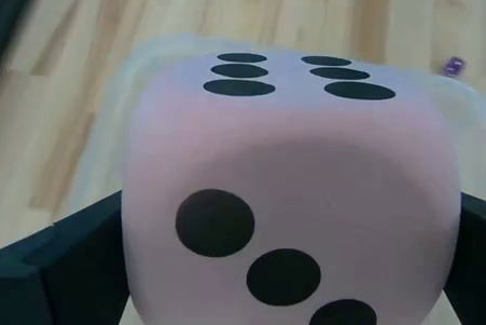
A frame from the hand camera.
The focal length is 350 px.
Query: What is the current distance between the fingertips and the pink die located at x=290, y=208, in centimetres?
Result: Approximately 4.0 centimetres.
